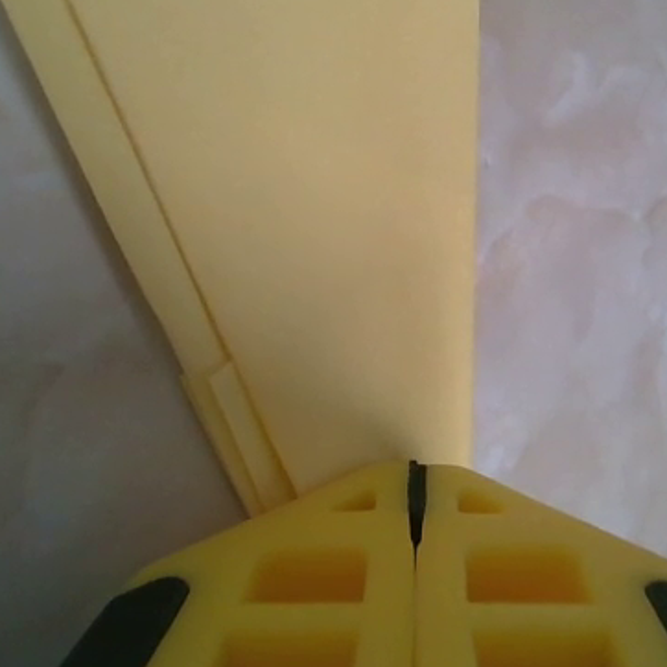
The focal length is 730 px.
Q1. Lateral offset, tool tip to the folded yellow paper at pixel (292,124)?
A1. Left by 0.5 in

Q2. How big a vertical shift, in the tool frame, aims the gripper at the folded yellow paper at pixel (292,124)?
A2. Up by 1.9 in

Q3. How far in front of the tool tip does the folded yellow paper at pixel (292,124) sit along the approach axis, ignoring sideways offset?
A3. Roughly 0.3 in

